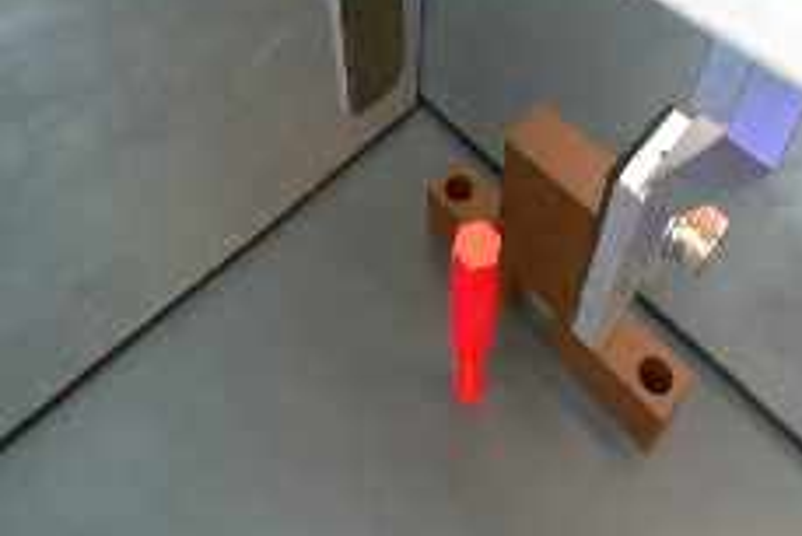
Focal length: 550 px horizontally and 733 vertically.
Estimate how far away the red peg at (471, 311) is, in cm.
26.9
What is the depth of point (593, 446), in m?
0.313
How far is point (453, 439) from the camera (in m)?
0.315
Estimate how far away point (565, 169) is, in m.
0.269
